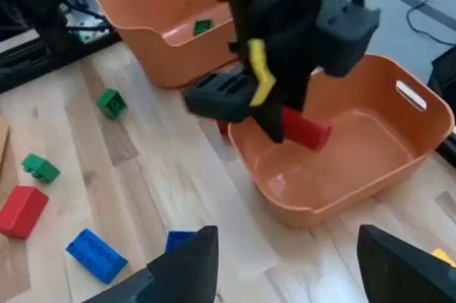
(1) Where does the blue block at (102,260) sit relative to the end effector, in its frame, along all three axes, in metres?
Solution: left: 0.178, then down: 0.148, then forward: 0.211
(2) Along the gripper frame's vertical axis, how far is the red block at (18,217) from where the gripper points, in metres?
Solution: down: 0.120
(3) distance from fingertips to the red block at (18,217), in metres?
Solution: 0.415
